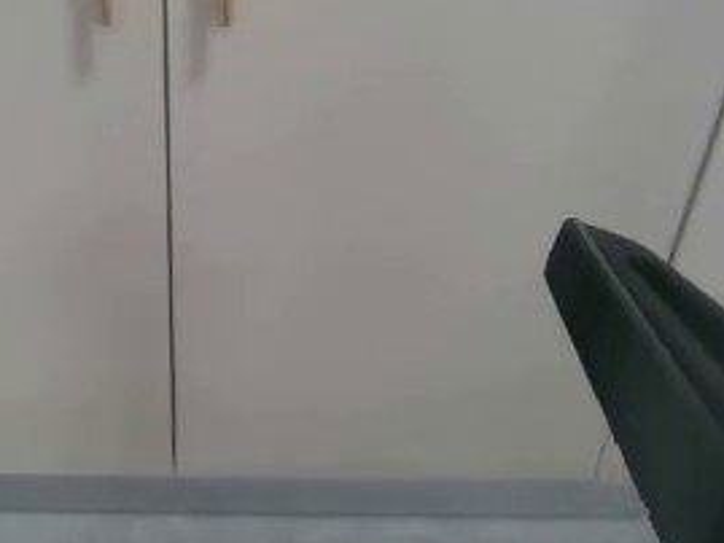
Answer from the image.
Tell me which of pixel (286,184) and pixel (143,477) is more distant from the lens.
pixel (143,477)
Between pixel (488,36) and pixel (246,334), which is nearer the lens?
pixel (488,36)
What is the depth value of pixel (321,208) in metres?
0.664 m
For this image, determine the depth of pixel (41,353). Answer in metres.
0.696 m
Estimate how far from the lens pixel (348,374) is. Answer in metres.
0.755 m
